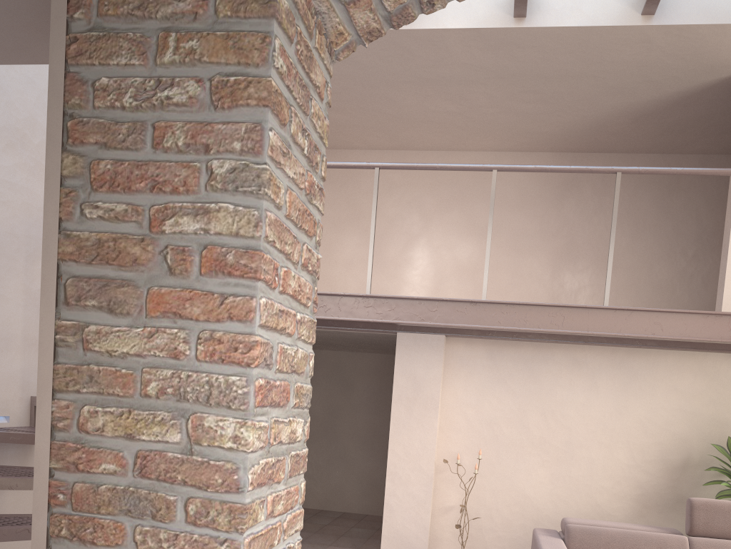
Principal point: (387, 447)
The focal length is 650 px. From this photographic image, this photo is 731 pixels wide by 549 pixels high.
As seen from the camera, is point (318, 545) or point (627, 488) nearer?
point (627, 488)

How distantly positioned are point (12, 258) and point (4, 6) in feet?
8.62

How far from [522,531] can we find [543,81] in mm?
3839

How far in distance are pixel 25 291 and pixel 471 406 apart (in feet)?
11.0

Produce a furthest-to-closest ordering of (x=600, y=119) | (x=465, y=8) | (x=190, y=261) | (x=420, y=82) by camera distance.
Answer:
(x=600, y=119) → (x=420, y=82) → (x=465, y=8) → (x=190, y=261)

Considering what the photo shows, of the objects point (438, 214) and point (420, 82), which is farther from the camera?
point (438, 214)

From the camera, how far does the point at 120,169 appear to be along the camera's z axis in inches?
48.5

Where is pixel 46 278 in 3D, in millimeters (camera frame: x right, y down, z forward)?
(-667, -331, 1267)

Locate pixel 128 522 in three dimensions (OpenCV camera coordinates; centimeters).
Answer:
(-51, 15, 128)

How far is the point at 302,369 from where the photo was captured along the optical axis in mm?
1503

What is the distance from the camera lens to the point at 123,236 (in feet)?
4.06

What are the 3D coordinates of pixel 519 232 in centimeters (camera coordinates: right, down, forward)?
(145, -236, 712)

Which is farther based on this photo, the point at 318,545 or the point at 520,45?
the point at 318,545

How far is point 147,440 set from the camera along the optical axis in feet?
4.13

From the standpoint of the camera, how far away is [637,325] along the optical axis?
459 centimetres

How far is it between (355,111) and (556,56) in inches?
82.6

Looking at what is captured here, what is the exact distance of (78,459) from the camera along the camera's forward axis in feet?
4.20

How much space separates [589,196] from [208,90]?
6.62 m

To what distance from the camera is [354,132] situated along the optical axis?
6.89 meters

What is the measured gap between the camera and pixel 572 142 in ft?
22.0

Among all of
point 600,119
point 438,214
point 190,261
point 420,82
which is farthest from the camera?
point 438,214

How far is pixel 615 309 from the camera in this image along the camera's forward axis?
4.59 meters

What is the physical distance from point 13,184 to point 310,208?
3.04 metres
